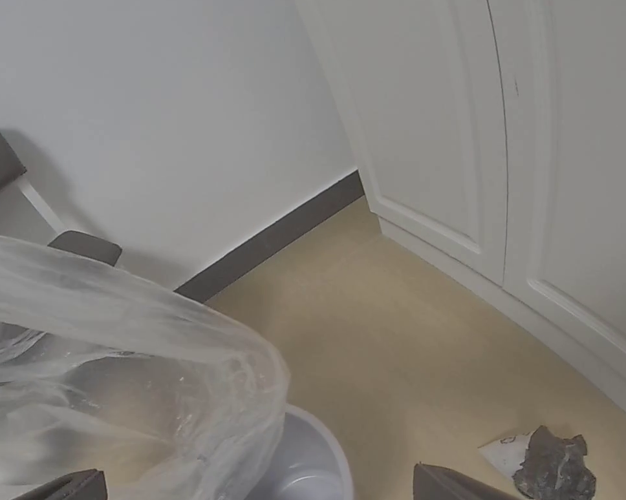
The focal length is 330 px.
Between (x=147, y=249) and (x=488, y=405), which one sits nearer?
(x=488, y=405)

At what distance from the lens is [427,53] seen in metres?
0.432

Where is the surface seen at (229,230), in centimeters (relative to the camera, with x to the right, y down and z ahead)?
(-23.5, -5.9, 93.4)

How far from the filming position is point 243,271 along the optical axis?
99.8cm

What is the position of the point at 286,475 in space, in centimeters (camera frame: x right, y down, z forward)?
(-3.2, 36.4, 46.7)

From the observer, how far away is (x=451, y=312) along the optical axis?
2.208 feet

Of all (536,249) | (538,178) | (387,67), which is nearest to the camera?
(538,178)

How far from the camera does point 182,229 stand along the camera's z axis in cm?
86.1

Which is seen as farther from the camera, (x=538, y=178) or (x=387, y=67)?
(x=387, y=67)

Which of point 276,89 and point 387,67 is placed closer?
point 387,67

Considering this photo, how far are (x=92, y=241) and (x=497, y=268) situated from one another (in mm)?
675

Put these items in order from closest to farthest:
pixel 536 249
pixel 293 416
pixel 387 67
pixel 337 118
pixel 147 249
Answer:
1. pixel 293 416
2. pixel 536 249
3. pixel 387 67
4. pixel 147 249
5. pixel 337 118

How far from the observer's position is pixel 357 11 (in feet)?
1.578

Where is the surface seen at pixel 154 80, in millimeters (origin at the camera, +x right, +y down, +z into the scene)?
(-346, -404, 684)

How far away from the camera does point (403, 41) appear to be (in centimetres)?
45.1

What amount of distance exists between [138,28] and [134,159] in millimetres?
305

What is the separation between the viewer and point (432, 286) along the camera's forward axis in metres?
0.742

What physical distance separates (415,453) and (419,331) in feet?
0.813

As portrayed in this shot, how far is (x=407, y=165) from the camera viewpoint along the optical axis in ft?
2.090

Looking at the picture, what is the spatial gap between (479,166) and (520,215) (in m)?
0.090

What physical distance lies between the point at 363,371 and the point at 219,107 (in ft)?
2.276

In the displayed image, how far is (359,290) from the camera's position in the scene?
0.803 meters

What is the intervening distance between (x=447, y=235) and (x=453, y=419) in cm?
33.6
